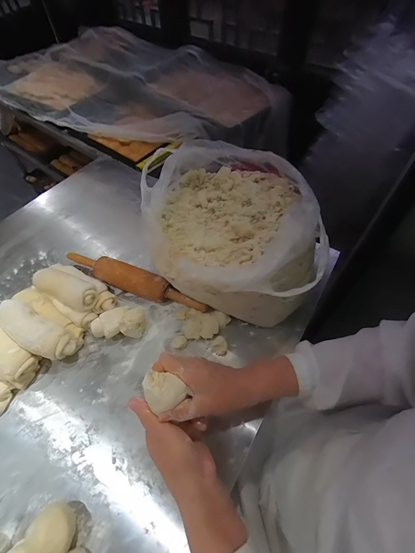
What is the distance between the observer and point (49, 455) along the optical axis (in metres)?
0.41

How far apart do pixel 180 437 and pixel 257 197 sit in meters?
0.40

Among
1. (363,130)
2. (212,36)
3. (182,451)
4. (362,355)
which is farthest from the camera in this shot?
(212,36)

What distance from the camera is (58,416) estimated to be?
1.435 feet

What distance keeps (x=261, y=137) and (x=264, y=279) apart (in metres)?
0.78

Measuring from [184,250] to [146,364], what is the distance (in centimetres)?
22.1

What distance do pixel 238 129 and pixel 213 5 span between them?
65.5cm

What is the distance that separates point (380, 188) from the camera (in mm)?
782

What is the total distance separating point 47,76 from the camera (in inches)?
44.55

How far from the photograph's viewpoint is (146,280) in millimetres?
527

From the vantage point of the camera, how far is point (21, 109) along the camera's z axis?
1102 mm

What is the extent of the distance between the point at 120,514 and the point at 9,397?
25.9 cm

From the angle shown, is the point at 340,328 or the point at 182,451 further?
the point at 340,328

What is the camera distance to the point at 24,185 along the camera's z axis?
81.14 inches

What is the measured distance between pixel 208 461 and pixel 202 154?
1.679 feet

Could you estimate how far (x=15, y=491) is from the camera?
38.1cm

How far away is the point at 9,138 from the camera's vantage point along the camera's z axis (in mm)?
1629

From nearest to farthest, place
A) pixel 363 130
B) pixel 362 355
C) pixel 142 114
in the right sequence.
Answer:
1. pixel 362 355
2. pixel 363 130
3. pixel 142 114

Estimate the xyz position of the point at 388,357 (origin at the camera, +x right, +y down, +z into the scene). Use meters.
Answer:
(0.224, 0.099, 0.328)

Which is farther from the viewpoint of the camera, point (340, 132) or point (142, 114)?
point (142, 114)

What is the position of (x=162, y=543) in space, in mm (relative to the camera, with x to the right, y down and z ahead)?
(-58, 346, 345)

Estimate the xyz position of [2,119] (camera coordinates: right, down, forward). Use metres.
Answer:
(-1.229, -0.939, 1.591)

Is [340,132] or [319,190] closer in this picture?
[340,132]
